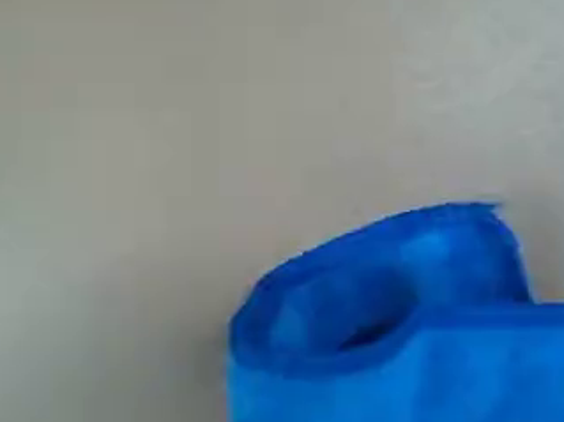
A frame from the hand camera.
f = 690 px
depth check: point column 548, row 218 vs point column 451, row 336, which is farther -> point column 548, row 218
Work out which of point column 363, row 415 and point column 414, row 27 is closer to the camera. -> point column 363, row 415
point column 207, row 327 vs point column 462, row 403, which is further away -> point column 207, row 327
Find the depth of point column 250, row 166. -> 19.1 cm
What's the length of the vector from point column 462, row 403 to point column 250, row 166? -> 8.5 cm
